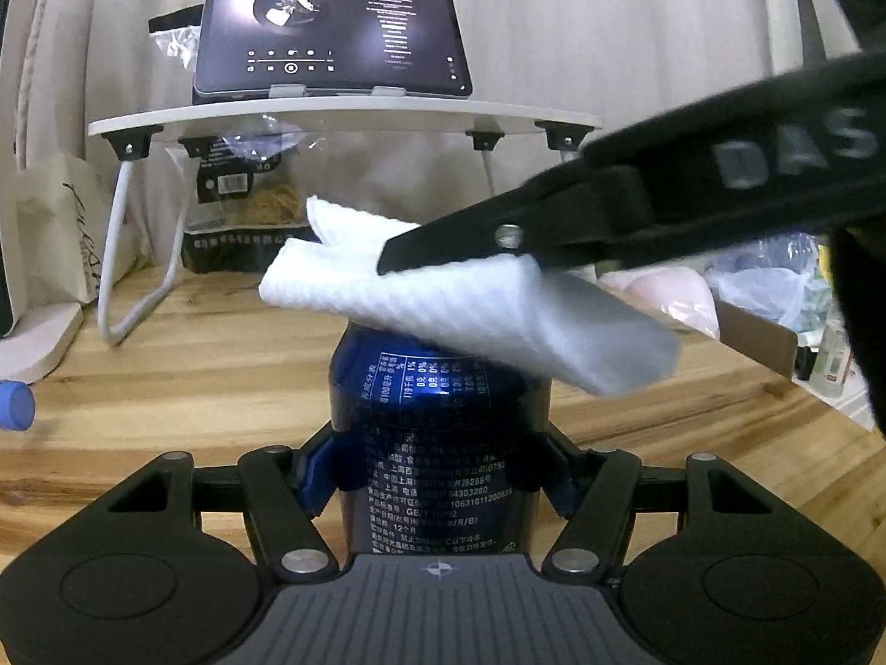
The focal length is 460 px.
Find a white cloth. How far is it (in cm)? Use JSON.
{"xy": [591, 355], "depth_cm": 9.1}
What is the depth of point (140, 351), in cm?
35.0
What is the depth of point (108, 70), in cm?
49.5
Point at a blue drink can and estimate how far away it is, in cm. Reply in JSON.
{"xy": [434, 430], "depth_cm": 10.3}
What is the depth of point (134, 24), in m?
0.479
